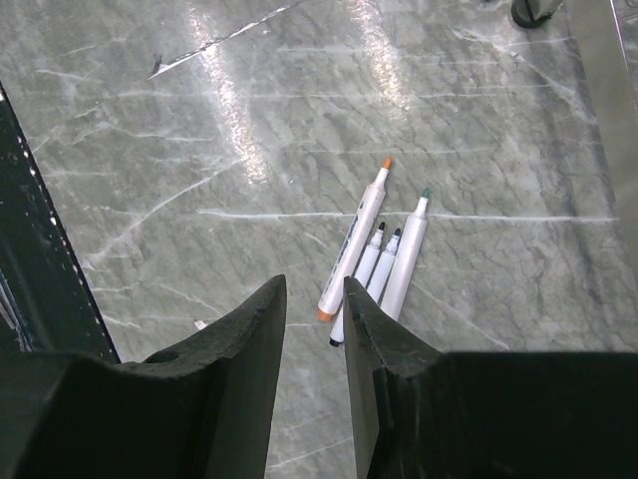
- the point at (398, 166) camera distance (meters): 0.249
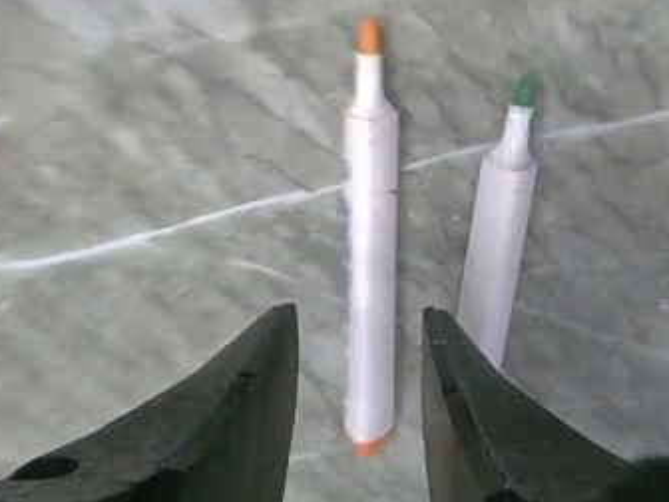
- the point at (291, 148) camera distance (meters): 0.187
